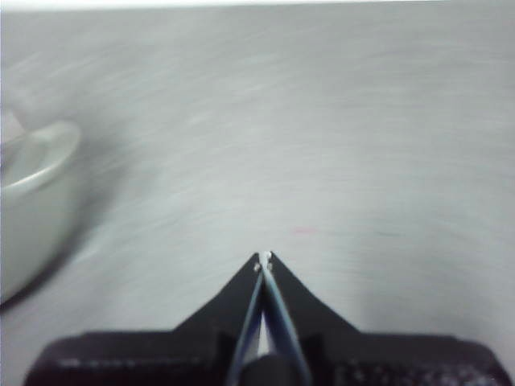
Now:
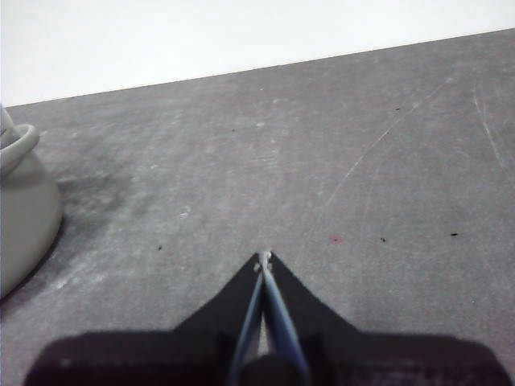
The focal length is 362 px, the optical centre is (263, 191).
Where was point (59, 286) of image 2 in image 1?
[89, 255]
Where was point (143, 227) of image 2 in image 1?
[151, 202]
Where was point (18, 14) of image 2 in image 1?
out of view
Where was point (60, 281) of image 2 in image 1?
[89, 250]
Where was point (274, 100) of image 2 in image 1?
[259, 59]
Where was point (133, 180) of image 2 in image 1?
[131, 146]
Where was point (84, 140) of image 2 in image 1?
[67, 82]
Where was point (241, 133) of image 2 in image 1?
[228, 100]
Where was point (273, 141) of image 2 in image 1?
[259, 116]
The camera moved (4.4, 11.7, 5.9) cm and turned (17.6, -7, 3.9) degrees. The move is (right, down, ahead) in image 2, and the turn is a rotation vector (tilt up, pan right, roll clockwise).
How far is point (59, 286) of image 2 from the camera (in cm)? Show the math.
Same point in image 1: (89, 255)
Lens distortion: small
Without the rotation = (89, 255) rotated by (-17.6, 7, -3.9) degrees = (134, 385)
Shift in y = 385 - 286 = 99 px
Pixels from centre = 385 - 191 = 194 px
Depth = (focal length * move down - pixels from centre * move ahead) / shift = (362 * 11.7 - 194 * 5.9) / 99 = (4235.4 - 1144.6) / 99 = 3090.8 / 99 = 31.2 cm
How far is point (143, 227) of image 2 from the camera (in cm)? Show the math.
Same point in image 1: (151, 202)
Lens distortion: small
Without the rotation = (151, 202) rotated by (-17.6, 7, -3.9) degrees = (198, 323)
Shift in y = 323 - 227 = 96 px
Pixels from centre = 323 - 191 = 132 px
Depth = (focal length * move down - pixels from centre * move ahead) / shift = (362 * 11.7 - 132 * 5.9) / 96 = (4235.4 - 778.8) / 96 = 3456.6 / 96 = 36.0 cm
